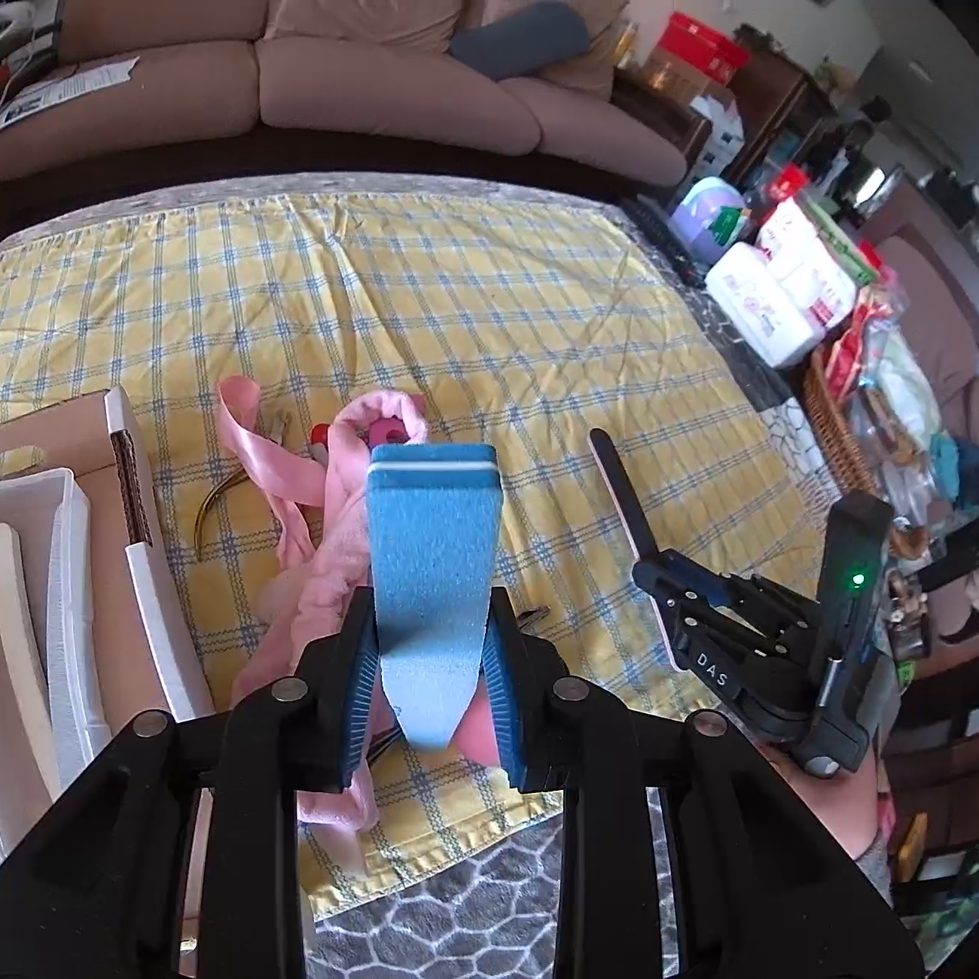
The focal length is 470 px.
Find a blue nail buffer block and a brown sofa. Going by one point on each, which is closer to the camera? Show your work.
Blue nail buffer block: pixel (431, 557), depth ≈ 9.4 cm
Brown sofa: pixel (355, 90), depth ≈ 64.3 cm
Depths: 9.4 < 64.3
Answer: blue nail buffer block
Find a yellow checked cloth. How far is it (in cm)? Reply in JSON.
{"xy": [431, 300], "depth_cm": 34.1}
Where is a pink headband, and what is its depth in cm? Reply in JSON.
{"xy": [337, 553], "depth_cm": 20.5}
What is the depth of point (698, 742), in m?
0.06
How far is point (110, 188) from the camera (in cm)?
60.5
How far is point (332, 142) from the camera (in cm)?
72.0
